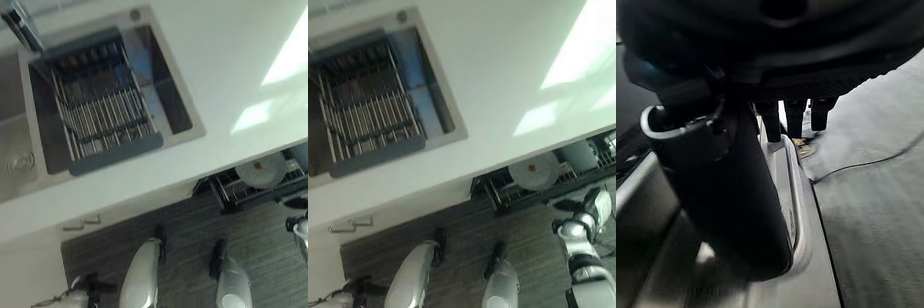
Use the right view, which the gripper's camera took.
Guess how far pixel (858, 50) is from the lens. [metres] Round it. 0.06m
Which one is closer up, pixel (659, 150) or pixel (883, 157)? pixel (659, 150)
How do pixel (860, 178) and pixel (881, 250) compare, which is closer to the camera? pixel (881, 250)
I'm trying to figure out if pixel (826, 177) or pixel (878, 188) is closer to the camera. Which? pixel (878, 188)
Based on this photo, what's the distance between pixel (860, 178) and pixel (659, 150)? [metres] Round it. 0.78m
